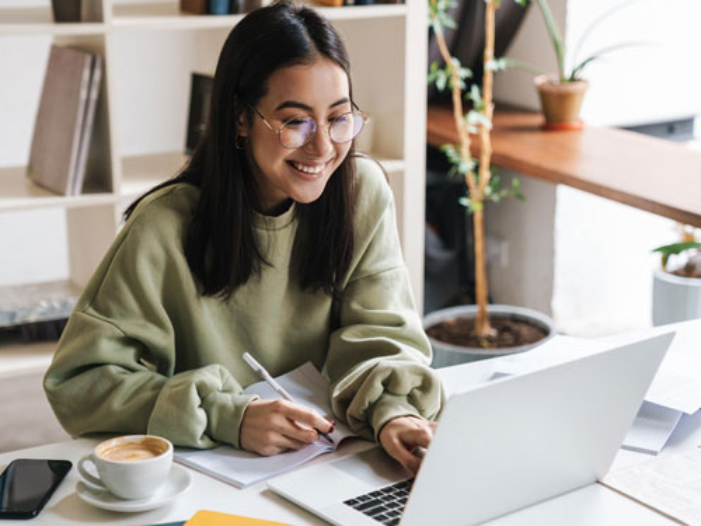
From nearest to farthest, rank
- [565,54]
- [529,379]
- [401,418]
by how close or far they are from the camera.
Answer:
[529,379] < [401,418] < [565,54]

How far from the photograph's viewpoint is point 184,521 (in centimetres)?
126

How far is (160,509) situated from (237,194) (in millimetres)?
465

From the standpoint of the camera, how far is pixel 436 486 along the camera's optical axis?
1.17m

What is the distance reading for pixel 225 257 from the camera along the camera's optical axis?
156 cm

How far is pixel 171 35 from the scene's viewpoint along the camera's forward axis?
12.3ft

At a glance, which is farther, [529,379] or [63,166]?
[63,166]

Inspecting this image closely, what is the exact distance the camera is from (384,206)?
1.72 m

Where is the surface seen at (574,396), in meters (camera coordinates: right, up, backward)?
(0.24, -0.14, -1.22)

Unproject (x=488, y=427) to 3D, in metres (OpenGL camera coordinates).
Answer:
(0.14, -0.16, -1.15)

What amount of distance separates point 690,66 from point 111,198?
201cm

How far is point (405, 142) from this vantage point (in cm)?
280

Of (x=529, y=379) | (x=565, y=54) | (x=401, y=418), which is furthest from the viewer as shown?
(x=565, y=54)

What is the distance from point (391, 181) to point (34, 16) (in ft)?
2.98

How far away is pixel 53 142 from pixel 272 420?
1.41m

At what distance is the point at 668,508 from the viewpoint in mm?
1290

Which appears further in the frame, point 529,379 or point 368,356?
point 368,356

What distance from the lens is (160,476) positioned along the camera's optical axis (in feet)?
4.20

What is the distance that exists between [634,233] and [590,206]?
0.25 meters

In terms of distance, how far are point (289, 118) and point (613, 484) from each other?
0.61 m

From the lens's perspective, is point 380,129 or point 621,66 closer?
point 380,129

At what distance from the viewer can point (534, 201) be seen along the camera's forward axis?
3579mm

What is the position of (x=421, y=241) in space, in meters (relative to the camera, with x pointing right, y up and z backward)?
(0.18, 0.05, -2.89)
